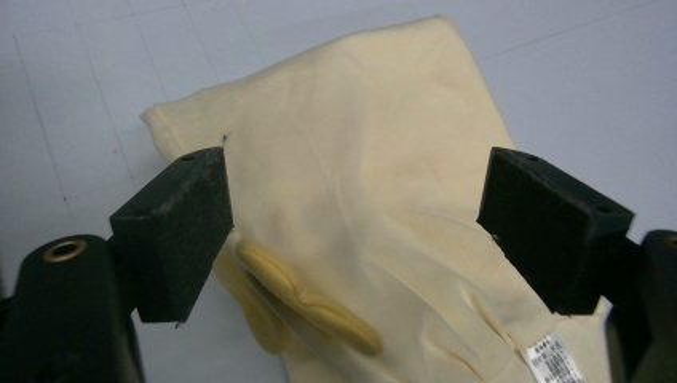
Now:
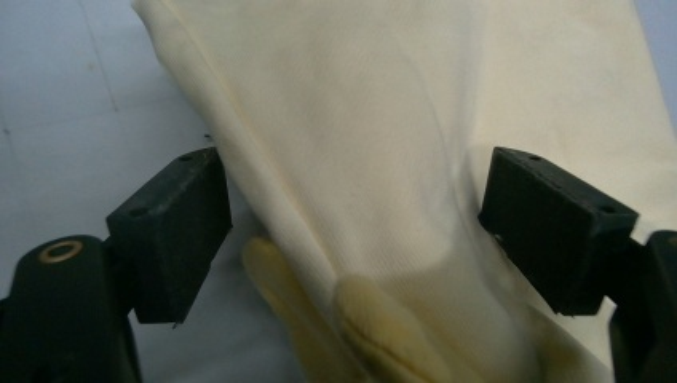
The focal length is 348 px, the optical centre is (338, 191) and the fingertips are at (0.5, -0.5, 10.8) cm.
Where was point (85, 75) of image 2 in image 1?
[112, 157]
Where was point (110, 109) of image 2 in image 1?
[128, 177]
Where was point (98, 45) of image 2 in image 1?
[119, 137]
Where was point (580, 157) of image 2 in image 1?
[446, 176]
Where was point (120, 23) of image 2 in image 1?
[133, 120]
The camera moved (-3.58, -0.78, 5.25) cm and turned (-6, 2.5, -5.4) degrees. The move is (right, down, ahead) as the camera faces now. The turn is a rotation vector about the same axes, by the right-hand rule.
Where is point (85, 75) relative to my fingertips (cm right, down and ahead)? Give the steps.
In image 1: (112, 157)
Lens distortion: small
Without the rotation = (112, 157) rotated by (6, -2.5, 5.4) degrees = (91, 95)
Parallax in y = 95 − 75 = 20 px
Pixels from centre = 95 − 191 = -96 px
Depth = (focal length × move down − pixels from centre × move ahead) ÷ parallax = (348 × (-0.78) − (-96) × 5.25) ÷ 20 = (-271.44 − (-504)) ÷ 20 = 232.56 ÷ 20 = 11.6 cm
Right of the camera = (x − centre x) × depth ÷ focal length = (85 − 338) × 11.6 ÷ 348 = -8.4 cm
Down from the camera = (y − centre y) × depth ÷ focal length = (75 − 191) × 11.6 ÷ 348 = -3.9 cm
Offset = (right, down, depth) − fingertips = (-8.4, -3.9, 11.6) − (0.5, -0.5, 10.8) = (-8.9, -3.4, 0.8) cm
Would the fingertips close on that exact spot? no
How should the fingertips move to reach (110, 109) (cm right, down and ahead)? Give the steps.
In image 1: (128, 177)
Lens distortion: small
Without the rotation = (128, 177) rotated by (6, -2.5, 5.4) degrees = (108, 118)
Parallax in y = 118 − 109 = 9 px, too small to triangulate
Depth by eye ≈ 11.3 cm
Right of the camera = (x − centre x) × depth ÷ focal length = (110 − 338) × 11.3 ÷ 348 = -7.4 cm
Down from the camera = (y − centre y) × depth ÷ focal length = (109 − 191) × 11.3 ÷ 348 = -2.7 cm
Offset = (right, down, depth) − fingertips = (-7.4, -2.7, 11.3) − (0.5, -0.5, 10.8) = (-7.9, -2.2, 0.5) cm
Would the fingertips close on that exact spot? no
